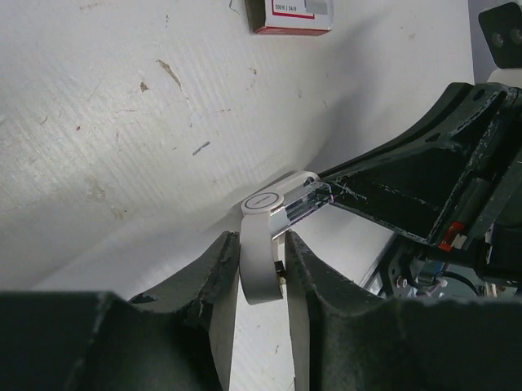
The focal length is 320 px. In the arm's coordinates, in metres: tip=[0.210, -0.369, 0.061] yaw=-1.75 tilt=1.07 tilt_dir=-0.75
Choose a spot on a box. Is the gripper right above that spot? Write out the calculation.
Box: pixel (271, 16)
Where the gripper would land: (261, 237)
Error right in the image ≈ 0.029 m
Error up in the image ≈ 0.120 m
Image right, in the arm's axes = (cos(yaw), sin(yaw)) = (cos(-1.75), sin(-1.75)) = (-0.178, -0.984)
Image up, in the arm's axes = (-sin(yaw), cos(yaw)) = (0.984, -0.178)
Move = error right · image right + error up · image up = 0.029 · (-0.178, -0.984) + 0.120 · (0.984, -0.178) = (0.113, -0.050) m
Target = tip + move = (0.210, -0.369) + (0.113, -0.050) = (0.323, -0.419) m
Length of the move = √(0.113² + (-0.050)²) = 0.124 m
Lined up (within 0.02 m)? 0.124 ≥ 0.02, so no
